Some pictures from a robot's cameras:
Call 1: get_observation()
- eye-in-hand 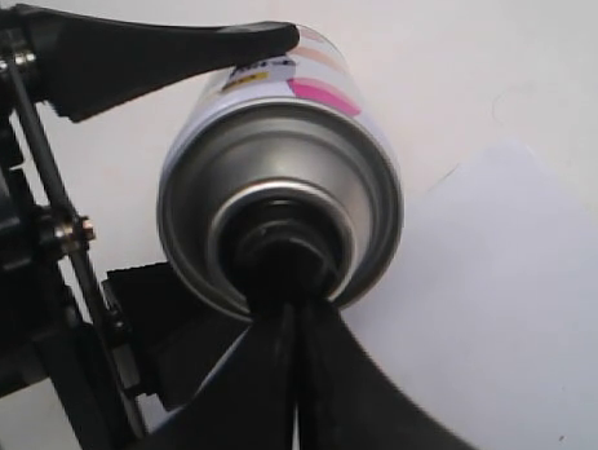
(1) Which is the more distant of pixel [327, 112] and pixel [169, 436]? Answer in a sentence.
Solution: I think pixel [327, 112].
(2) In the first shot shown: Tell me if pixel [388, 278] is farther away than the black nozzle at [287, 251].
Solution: yes
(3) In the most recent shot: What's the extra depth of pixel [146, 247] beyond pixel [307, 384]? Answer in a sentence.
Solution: Pixel [146, 247] sits 27.8 cm further back.
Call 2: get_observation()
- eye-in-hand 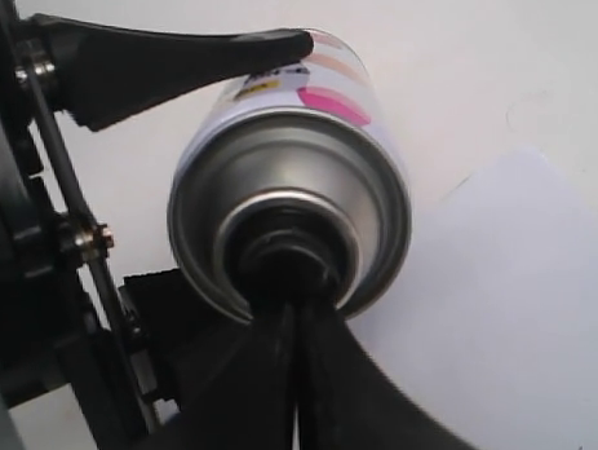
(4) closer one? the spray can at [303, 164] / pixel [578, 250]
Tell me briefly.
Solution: Closer: the spray can at [303, 164]
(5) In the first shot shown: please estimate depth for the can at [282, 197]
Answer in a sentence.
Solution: It's about 13.5 cm away.
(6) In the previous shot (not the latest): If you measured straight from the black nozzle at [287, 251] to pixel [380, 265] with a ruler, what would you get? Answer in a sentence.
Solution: My estimate is 3.7 cm.
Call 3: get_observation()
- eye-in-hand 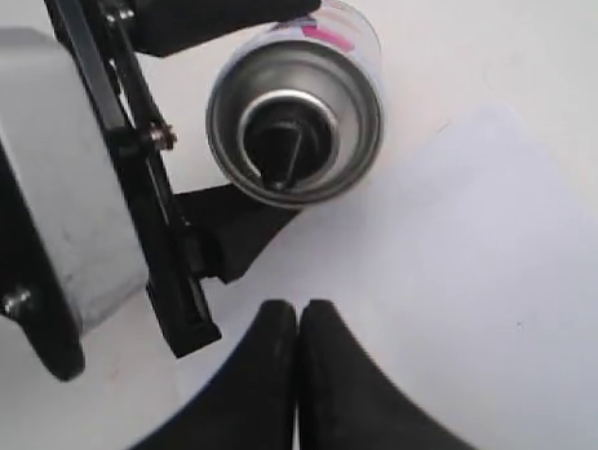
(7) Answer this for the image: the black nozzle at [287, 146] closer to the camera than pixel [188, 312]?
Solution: yes
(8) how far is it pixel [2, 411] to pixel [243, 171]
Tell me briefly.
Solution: About 29.7 cm apart.
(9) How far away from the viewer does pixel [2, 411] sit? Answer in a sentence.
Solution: I'd estimate 41.6 cm.
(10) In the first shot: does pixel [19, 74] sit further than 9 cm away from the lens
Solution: yes
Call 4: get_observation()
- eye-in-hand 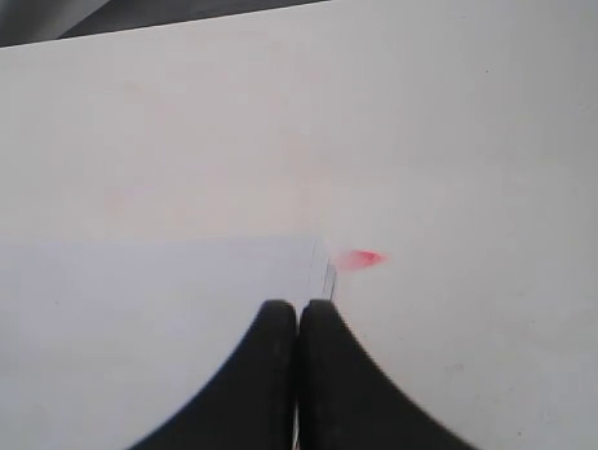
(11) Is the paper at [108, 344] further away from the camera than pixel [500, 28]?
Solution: no
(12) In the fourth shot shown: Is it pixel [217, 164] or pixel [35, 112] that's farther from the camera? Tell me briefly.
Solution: Pixel [35, 112].
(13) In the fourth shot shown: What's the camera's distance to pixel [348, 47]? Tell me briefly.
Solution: Looks like 56.7 cm.
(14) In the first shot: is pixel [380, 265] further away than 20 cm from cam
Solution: no
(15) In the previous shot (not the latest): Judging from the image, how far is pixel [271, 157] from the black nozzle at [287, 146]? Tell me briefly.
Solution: approx 0.7 cm
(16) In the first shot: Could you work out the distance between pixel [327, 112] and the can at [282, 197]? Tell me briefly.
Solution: About 2.1 cm apart.
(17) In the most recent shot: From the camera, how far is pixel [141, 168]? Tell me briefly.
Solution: Roughly 54.7 cm from the viewpoint.
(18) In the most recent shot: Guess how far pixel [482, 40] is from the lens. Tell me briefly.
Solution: 51.7 cm.
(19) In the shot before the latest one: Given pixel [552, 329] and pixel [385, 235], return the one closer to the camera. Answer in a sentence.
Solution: Pixel [552, 329] is the nearer one.
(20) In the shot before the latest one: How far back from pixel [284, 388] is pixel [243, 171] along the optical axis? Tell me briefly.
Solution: 13.4 cm more distance.
